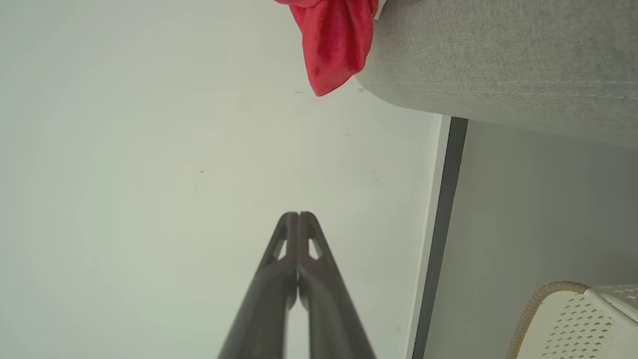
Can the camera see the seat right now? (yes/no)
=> Yes
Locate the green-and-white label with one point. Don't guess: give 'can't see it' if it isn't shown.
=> can't see it
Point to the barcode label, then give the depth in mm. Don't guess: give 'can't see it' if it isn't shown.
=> can't see it
